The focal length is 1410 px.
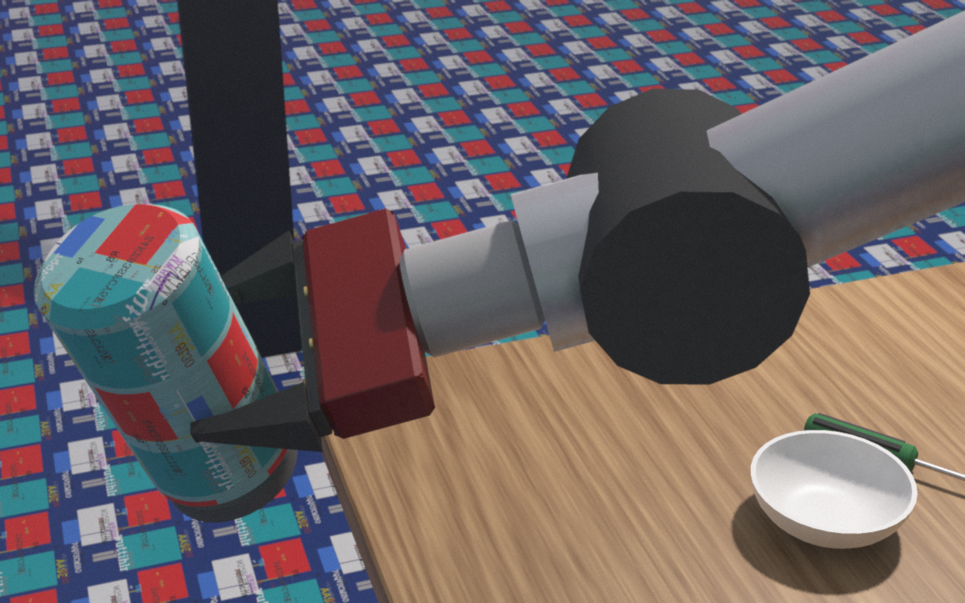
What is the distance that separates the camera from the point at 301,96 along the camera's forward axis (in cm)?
323.9

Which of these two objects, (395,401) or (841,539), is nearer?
(395,401)

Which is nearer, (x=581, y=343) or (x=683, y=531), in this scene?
(x=581, y=343)

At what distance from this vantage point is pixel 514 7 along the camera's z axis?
147.65 inches

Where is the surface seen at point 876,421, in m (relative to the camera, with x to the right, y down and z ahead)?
(0.278, 0.085, 0.993)

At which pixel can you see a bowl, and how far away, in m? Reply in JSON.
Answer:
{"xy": [832, 488], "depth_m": 0.922}

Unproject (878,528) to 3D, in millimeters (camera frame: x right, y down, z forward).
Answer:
(238, 137, 846)

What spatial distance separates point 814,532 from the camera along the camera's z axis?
848 millimetres

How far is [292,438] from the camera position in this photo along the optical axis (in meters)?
0.611

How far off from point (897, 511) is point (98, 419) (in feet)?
5.076

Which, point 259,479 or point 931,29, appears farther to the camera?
point 259,479

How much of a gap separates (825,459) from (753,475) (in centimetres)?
7.0

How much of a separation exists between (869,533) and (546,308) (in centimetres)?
33.7

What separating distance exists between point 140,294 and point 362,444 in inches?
15.86

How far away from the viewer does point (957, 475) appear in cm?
92.3

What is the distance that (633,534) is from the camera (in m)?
0.888

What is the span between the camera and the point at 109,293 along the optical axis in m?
0.582

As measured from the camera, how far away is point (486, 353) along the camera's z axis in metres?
1.062
